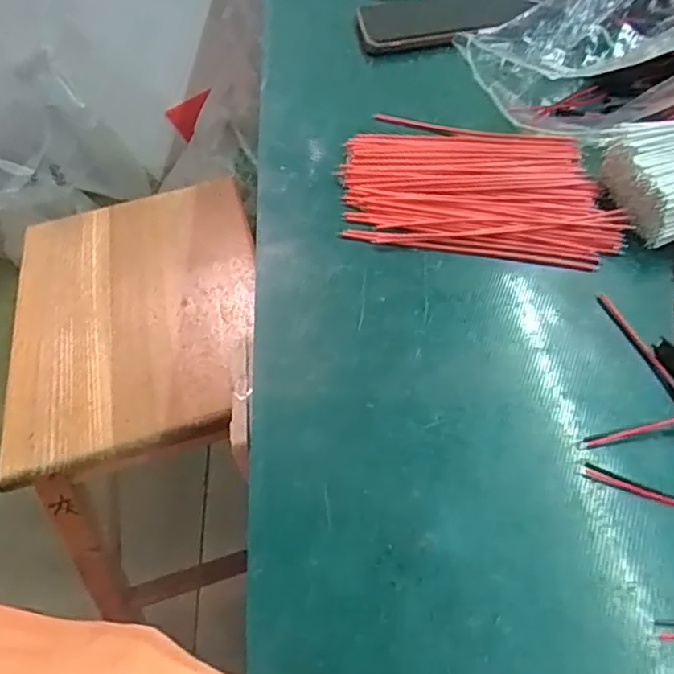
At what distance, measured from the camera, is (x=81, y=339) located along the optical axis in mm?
631

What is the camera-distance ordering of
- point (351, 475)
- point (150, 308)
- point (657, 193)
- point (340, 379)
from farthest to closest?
point (150, 308), point (657, 193), point (340, 379), point (351, 475)

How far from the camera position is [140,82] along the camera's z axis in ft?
4.322

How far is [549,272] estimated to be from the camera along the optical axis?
33.9 cm

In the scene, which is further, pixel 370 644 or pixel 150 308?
pixel 150 308

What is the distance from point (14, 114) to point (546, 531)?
4.837ft

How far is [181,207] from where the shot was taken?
2.465 feet

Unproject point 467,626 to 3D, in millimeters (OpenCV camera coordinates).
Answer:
(48, 107, 230)

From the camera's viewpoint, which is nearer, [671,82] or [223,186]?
[671,82]

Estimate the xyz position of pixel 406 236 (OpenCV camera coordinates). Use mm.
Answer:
(40, -58, 359)

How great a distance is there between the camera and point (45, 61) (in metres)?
1.277

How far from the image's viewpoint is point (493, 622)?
9.08 inches

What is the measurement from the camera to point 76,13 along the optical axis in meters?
1.209

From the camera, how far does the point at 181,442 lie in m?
0.569

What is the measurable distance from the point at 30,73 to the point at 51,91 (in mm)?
56

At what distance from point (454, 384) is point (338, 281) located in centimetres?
9.1

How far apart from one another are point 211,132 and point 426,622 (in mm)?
1135

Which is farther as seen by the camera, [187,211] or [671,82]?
[187,211]

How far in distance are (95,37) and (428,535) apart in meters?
1.308

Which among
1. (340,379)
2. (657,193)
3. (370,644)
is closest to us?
(370,644)

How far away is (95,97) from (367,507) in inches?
53.56

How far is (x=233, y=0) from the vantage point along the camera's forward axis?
1017 millimetres

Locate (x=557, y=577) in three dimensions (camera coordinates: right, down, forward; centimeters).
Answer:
(8.5, 9.3, 24.0)
